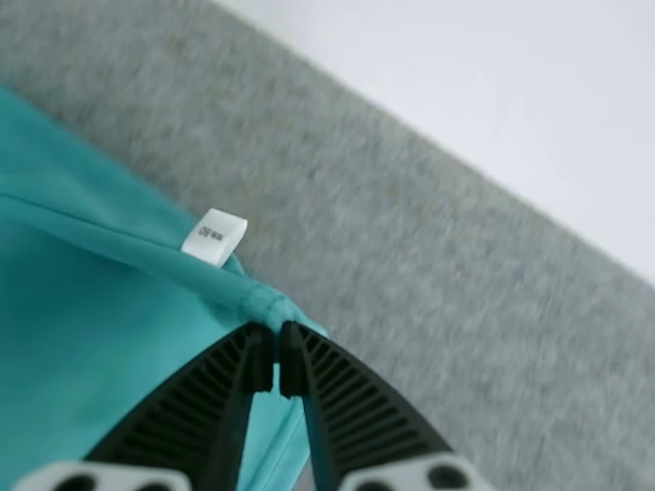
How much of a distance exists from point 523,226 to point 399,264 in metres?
0.116

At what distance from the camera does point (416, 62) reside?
1.107 ft

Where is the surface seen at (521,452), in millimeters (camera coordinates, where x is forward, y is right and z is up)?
(273, 117, -125)

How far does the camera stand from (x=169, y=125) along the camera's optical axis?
29.3cm

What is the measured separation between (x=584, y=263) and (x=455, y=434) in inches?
7.16

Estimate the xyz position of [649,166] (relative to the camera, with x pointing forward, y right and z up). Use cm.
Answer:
(31.6, 22.3, 5.0)

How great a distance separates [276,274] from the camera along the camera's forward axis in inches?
10.67

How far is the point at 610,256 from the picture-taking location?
0.370 m

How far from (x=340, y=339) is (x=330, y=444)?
7.19 inches

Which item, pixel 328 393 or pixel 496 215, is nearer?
pixel 328 393

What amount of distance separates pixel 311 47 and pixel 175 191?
0.167 m

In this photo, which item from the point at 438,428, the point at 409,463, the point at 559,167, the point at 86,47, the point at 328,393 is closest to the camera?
the point at 409,463

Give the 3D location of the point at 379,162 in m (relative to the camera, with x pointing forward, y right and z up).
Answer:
(0.336, 0.042, 0.056)

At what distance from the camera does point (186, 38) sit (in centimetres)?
33.3

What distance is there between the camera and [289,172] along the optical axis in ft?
1.007

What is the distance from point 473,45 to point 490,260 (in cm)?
14.6

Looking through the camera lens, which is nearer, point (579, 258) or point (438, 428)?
point (438, 428)

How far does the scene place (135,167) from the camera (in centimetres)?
27.3

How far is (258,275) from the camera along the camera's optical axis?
26.7 cm

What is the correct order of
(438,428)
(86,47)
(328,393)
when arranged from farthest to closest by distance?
(86,47), (438,428), (328,393)

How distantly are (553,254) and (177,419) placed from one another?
332 mm

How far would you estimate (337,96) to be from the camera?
35.1 centimetres
